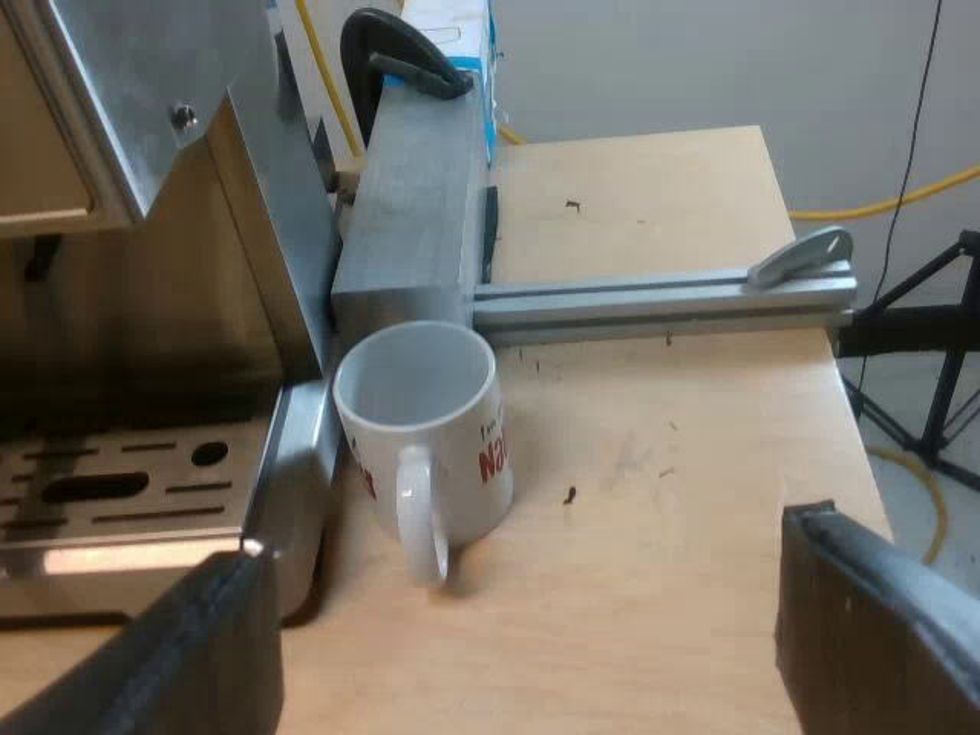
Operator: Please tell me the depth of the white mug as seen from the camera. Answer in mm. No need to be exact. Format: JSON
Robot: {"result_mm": 503}
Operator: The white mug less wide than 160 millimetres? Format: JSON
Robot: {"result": true}
